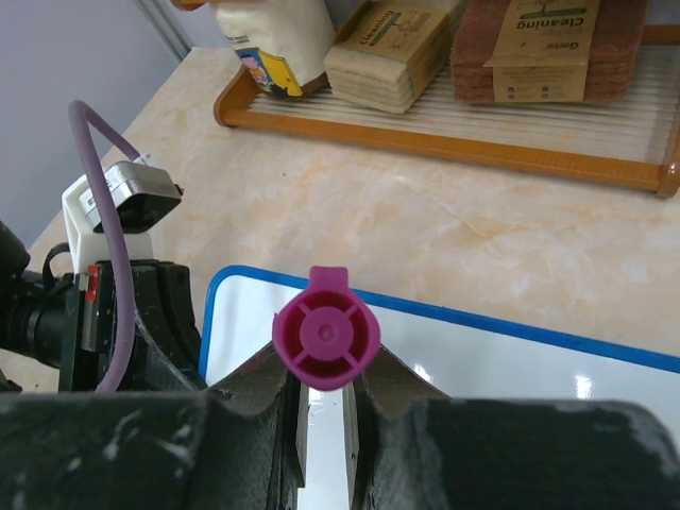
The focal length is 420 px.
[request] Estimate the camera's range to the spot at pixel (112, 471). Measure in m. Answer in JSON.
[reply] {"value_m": 0.031}
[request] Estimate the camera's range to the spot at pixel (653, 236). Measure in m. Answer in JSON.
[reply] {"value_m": 0.315}
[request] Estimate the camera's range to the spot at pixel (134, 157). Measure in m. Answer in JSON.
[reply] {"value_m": 0.272}
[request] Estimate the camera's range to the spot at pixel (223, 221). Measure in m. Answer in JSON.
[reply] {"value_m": 0.473}
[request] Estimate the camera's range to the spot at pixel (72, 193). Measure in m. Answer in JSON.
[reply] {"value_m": 0.235}
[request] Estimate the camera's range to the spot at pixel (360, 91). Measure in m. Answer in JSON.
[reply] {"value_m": 0.450}
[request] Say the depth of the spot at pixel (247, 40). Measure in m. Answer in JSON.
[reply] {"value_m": 0.457}
